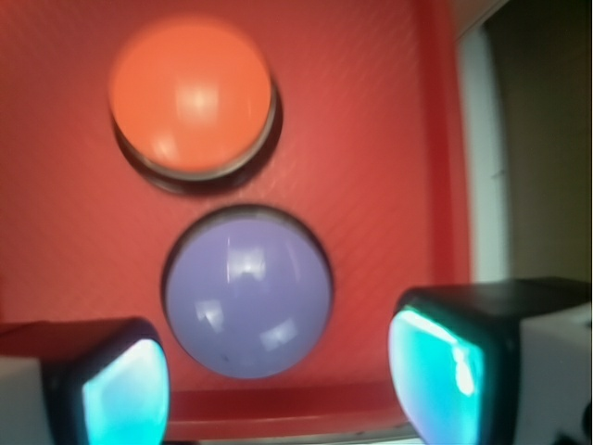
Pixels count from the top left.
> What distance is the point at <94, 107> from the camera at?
Maybe 15.7 centimetres.
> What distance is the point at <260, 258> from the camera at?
Maybe 13.0 centimetres.
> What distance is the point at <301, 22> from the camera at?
Maybe 17.1 centimetres.
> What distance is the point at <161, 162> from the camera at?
Maybe 13.0 centimetres.
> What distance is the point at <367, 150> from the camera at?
Maybe 17.2 centimetres.
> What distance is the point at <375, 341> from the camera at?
Maybe 17.0 centimetres.
